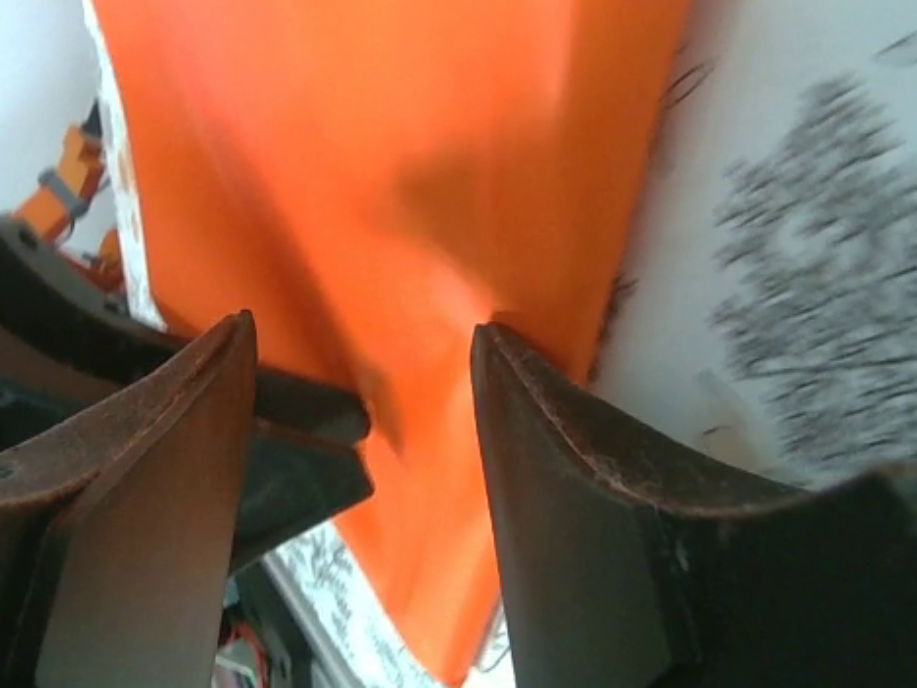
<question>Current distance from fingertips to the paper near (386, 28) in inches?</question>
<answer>2.4</answer>
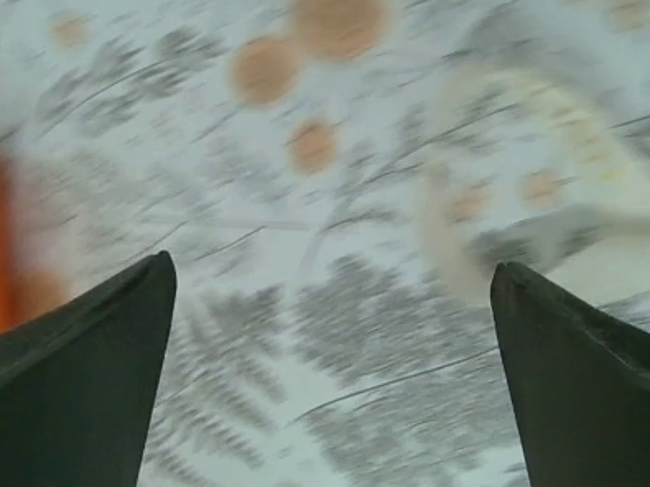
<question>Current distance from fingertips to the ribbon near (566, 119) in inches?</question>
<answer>5.1</answer>
